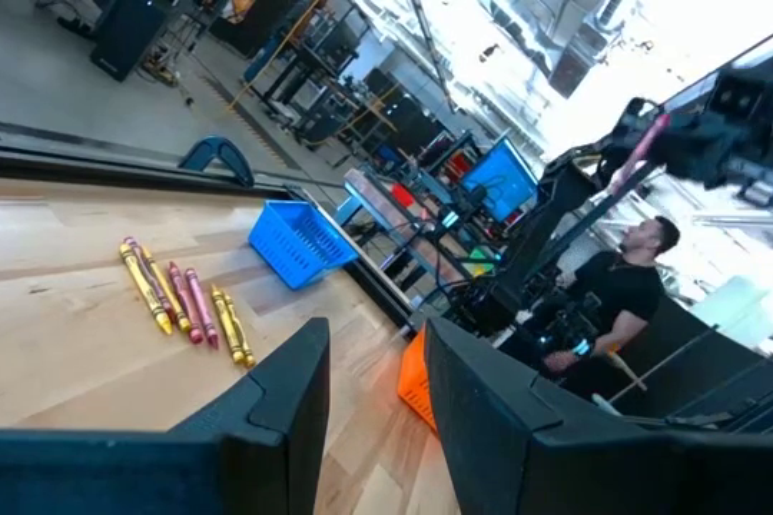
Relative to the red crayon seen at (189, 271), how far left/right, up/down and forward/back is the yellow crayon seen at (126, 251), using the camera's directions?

Left 3.8 cm / up 1.7 cm / back 4.4 cm.

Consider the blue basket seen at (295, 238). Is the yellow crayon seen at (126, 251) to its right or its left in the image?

Left.

